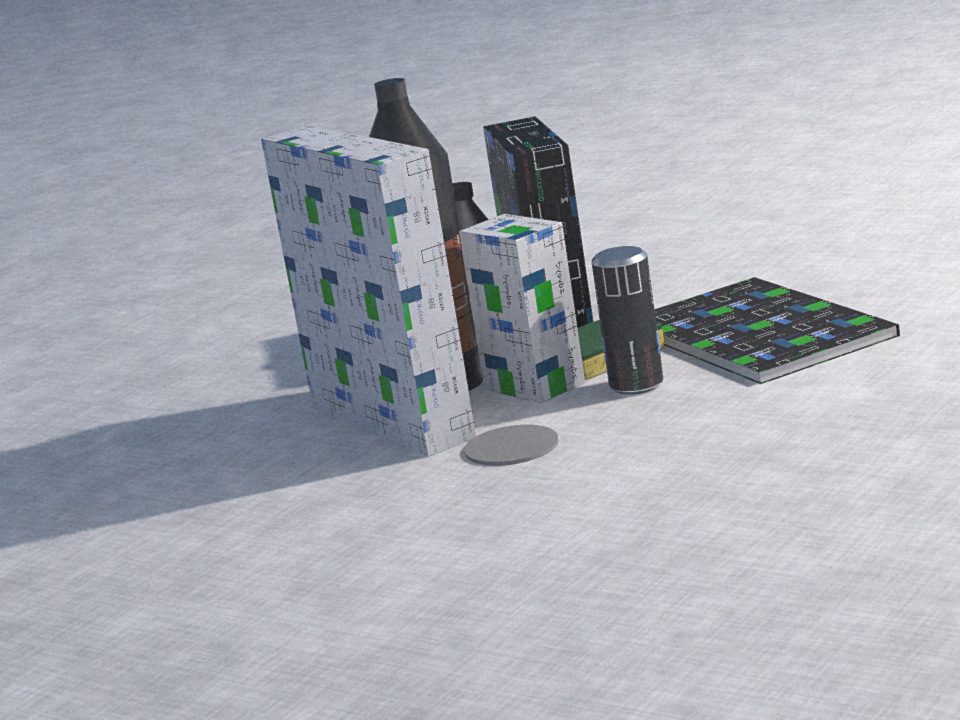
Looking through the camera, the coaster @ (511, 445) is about 1.87 m away.
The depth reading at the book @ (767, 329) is 2.03 m.
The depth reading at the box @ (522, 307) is 1.94 m.
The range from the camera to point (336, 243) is 1.91 m.
